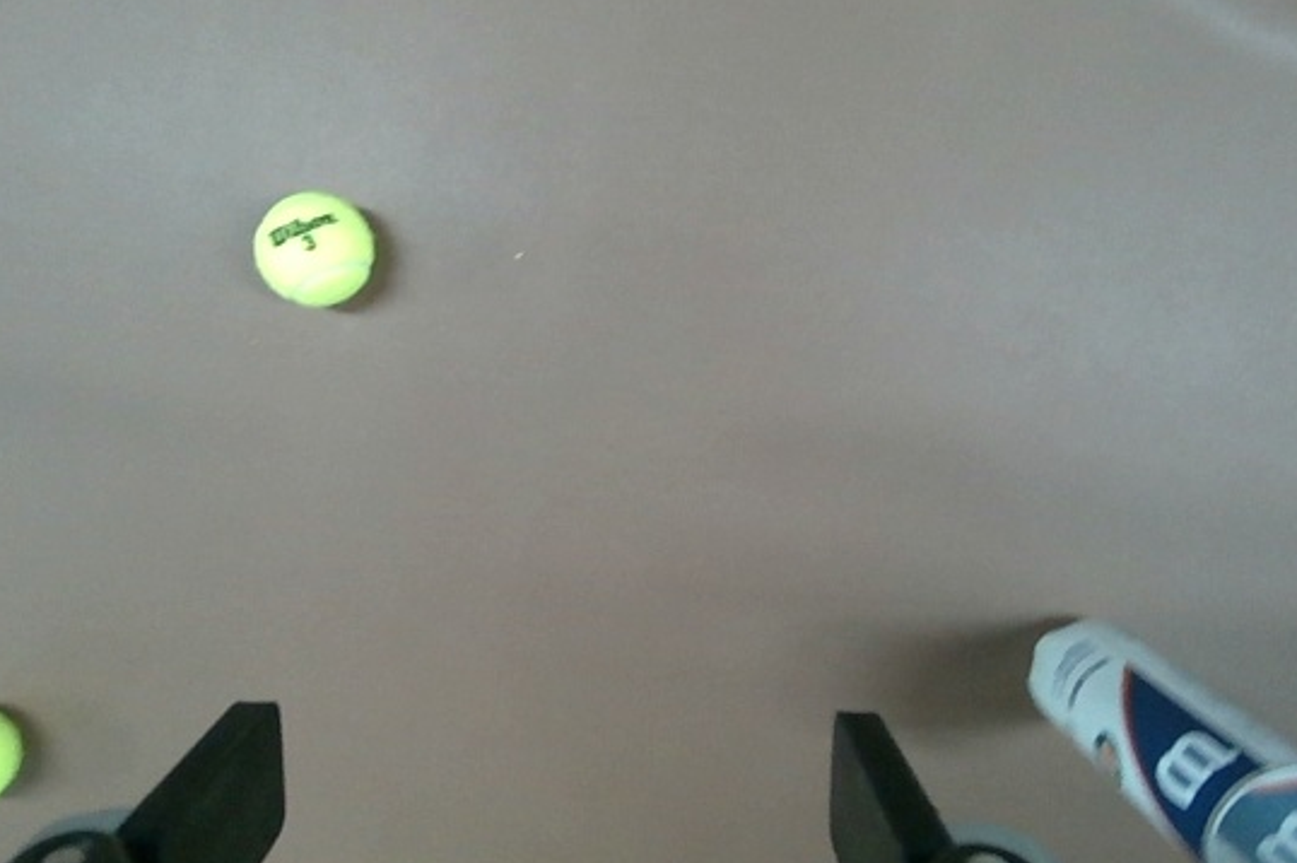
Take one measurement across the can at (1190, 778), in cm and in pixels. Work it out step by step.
True size ≈ 7.3 cm
Edge pixels: (1159, 828), (1234, 710)
Size in the image = √((1234 - 1159)² + (828 - 710)²) = 140 px
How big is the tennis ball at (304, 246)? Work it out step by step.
True size ≈ 7.0 cm
Edge pixels: (255, 234), (372, 263)
Size in the image = √((372 - 255)² + (263 - 234)²) = 121 px
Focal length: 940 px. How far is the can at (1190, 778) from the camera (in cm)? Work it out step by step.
Depth = focal length × true size / size in the image = 940 × 7.3 / 140 = 49.0 cm
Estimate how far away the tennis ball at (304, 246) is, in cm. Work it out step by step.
Depth = focal length × true size / size in the image = 940 × 7.0 / 121 = 54.4 cm
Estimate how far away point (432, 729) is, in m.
0.644
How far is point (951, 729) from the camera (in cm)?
64.2
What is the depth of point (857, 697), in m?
0.639
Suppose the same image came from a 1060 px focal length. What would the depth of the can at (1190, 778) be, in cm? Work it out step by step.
Depth = focal length × true size / size in the image = 1060 × 7.3 / 140 = 55.3 cm
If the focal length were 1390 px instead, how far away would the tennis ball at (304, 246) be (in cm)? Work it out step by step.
Depth = focal length × true size / size in the image = 1390 × 7.0 / 121 = 80.4 cm
